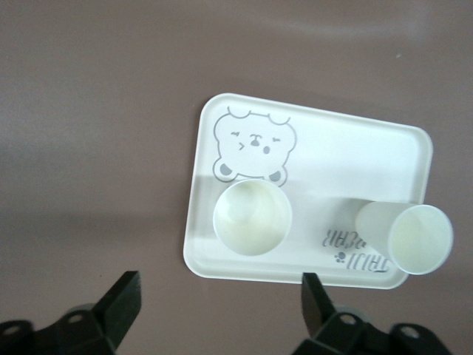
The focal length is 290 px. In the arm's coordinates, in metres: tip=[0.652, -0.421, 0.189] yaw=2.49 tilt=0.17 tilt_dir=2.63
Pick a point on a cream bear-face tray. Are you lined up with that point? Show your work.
Cream bear-face tray: at (332, 160)
Spot straight below the gripper: (205, 223)
Offset right in the picture ≈ 0.163 m
Offset up in the picture ≈ 0.072 m
Picture right, in the arm's axes = (cos(yaw), sin(yaw)) = (cos(2.49), sin(2.49)) = (-0.795, 0.606)
Picture up, in the arm's axes = (-sin(yaw), cos(yaw)) = (-0.606, -0.795)
Move = offset right × picture right + offset up × picture up = 0.163 × (-0.795, 0.606) + 0.072 × (-0.606, -0.795) = (-0.173, 0.042) m
New position = tip + move = (0.652, -0.421) + (-0.173, 0.042) = (0.479, -0.379) m
Distance to move = √((-0.173)² + 0.042²) = 0.178 m
Lined up (within 0.02 m)? 0.178 ≥ 0.02, so no
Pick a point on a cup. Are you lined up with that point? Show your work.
Cup: at (412, 234)
Spot straight below the gripper: (205, 223)
Offset right in the picture ≈ 0.237 m
Offset up in the picture ≈ -0.017 m
Picture right, in the arm's axes = (cos(yaw), sin(yaw)) = (cos(2.49), sin(2.49)) = (-0.795, 0.606)
Picture up, in the arm's axes = (-sin(yaw), cos(yaw)) = (-0.606, -0.795)
Move = offset right × picture right + offset up × picture up = 0.237 × (-0.795, 0.606) + (-0.017) × (-0.606, -0.795) = (-0.178, 0.157) m
New position = tip + move = (0.652, -0.421) + (-0.178, 0.157) = (0.474, -0.264) m
Distance to move = √((-0.178)² + 0.157²) = 0.237 m
Lined up (within 0.02 m)? 0.237 ≥ 0.02, so no
